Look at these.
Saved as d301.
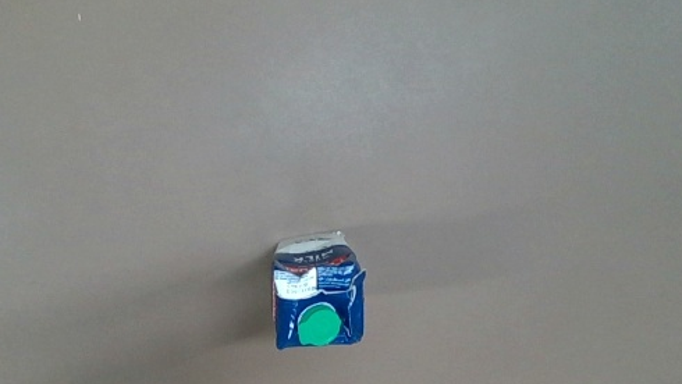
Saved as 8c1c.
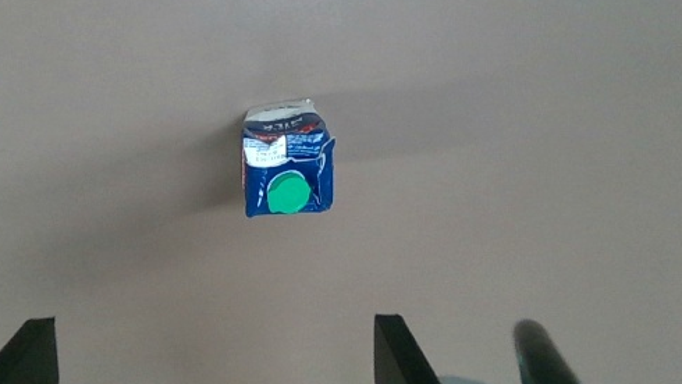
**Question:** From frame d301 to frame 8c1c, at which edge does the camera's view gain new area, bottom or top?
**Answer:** bottom

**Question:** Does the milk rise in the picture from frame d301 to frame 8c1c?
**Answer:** yes

